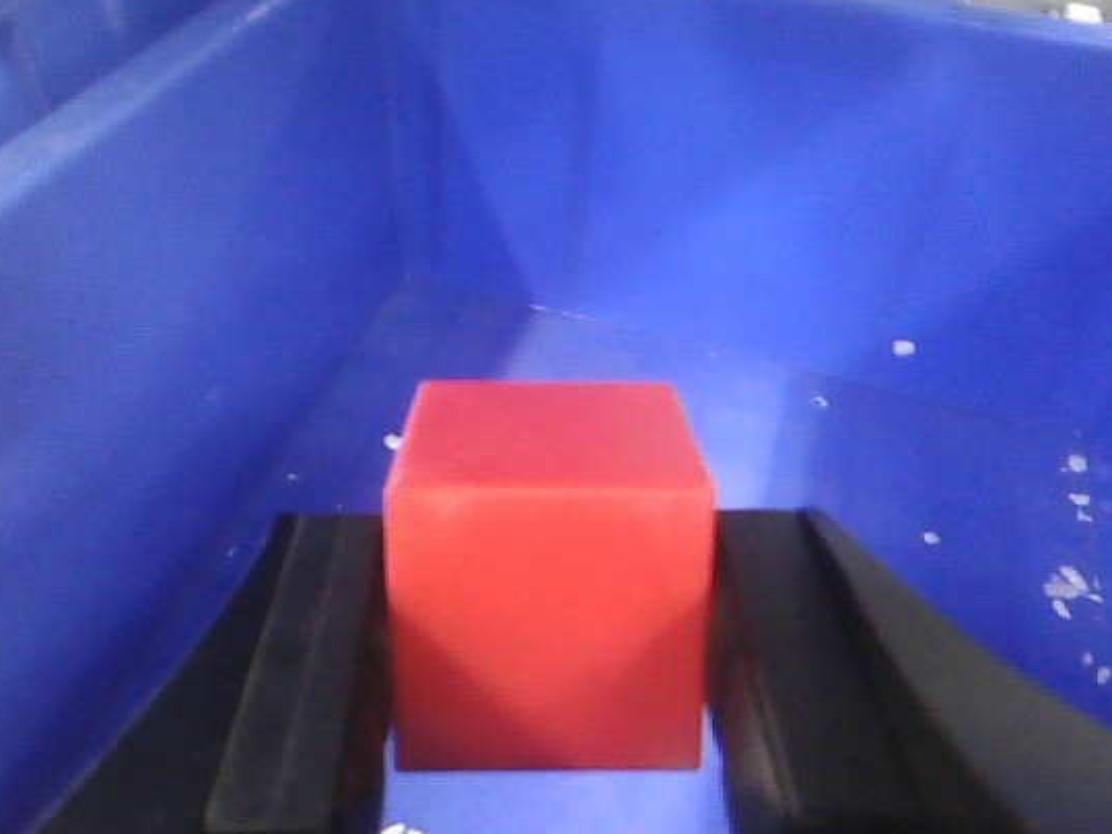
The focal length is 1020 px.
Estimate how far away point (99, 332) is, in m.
0.29
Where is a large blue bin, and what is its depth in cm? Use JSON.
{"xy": [896, 225], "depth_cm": 39.6}
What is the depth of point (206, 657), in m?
0.09
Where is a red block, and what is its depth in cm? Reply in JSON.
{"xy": [552, 505], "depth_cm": 9.9}
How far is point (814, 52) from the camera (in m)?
0.37
